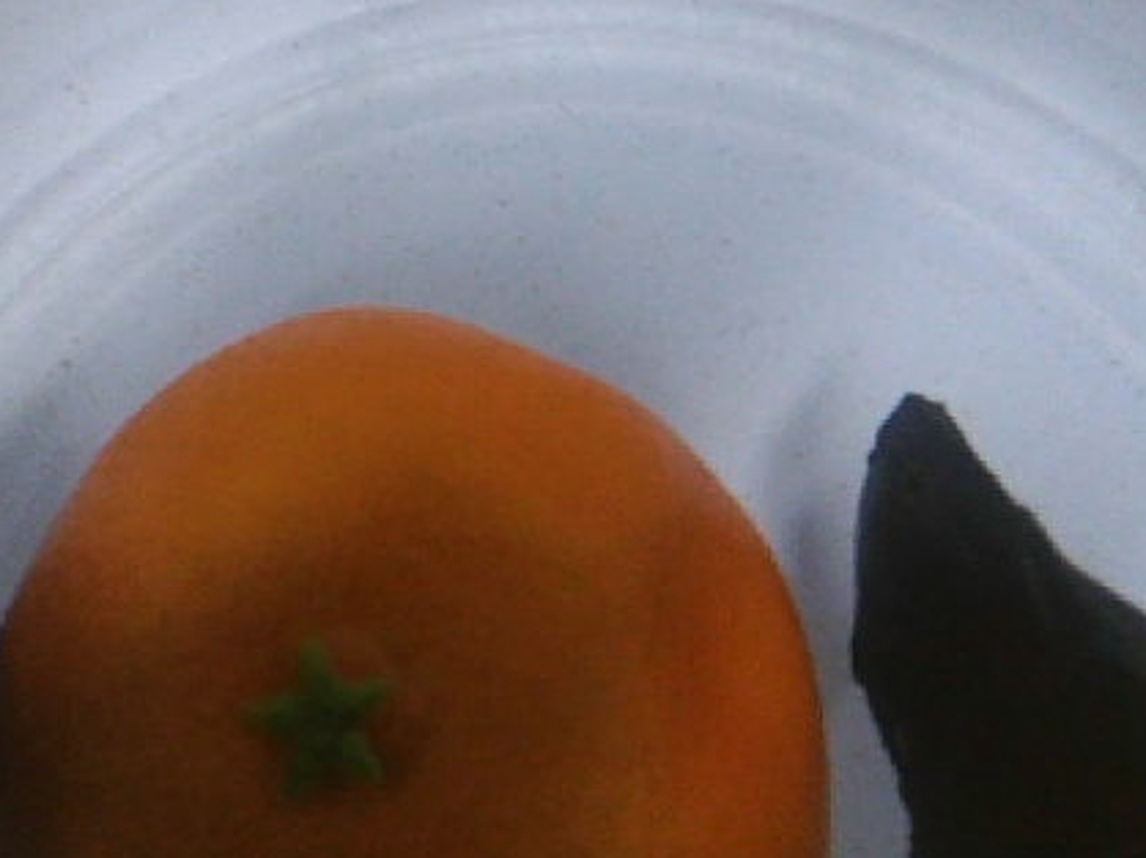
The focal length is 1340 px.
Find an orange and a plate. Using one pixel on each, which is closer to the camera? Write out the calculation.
Orange: at (404, 672), depth ≈ 9.7 cm
Plate: at (793, 105), depth ≈ 17.1 cm
Compare the depths: 9.7 < 17.1
Answer: orange
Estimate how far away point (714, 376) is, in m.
0.17
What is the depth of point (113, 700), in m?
0.10
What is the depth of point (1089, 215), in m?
0.16
